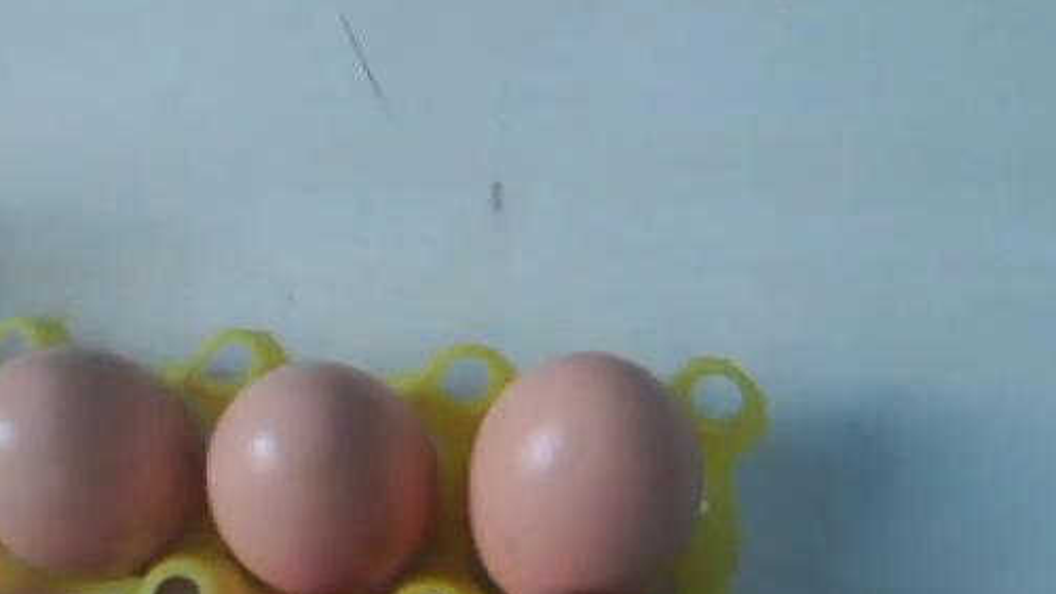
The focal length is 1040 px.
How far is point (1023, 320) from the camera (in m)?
0.23
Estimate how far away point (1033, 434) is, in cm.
22.8
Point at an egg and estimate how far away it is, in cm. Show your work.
Position in the image: (81, 453)
Opposite edges: (80, 347), (80, 571)
Size in the image = 571 - 347 = 224 px
Actual size ≈ 4.1 cm
Depth = focal length * actual size / size in the image = 1040 * 4.1 / 224 = 19.0 cm
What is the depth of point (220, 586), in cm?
19.2
